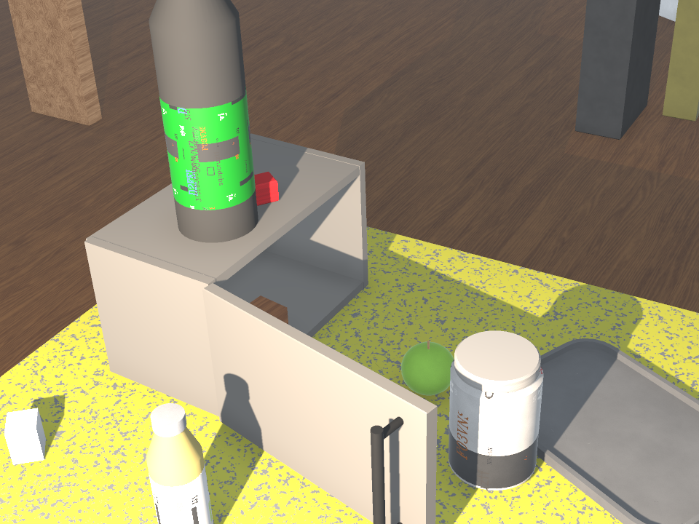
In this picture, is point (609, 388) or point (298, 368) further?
point (609, 388)

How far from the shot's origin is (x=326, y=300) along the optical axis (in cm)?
129.6

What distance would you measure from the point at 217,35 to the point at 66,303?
1.900 m

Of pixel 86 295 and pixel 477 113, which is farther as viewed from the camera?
pixel 477 113

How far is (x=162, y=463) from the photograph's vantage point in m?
0.910

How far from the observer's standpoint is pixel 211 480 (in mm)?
1053

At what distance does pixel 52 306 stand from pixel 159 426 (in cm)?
194.9

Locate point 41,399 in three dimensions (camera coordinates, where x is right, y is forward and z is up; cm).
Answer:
(-34.7, 117.0, -15.6)

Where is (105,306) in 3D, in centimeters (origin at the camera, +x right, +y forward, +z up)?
(-27.1, 115.2, -5.0)

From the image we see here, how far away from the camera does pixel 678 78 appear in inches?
138.17

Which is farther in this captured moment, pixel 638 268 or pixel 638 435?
pixel 638 268

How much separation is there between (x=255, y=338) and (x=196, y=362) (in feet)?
0.442

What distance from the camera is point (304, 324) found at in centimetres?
125.4

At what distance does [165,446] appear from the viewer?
90.6cm

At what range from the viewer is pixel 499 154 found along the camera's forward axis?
3.398 meters

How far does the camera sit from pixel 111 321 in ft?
3.804

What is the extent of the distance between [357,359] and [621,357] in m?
0.303
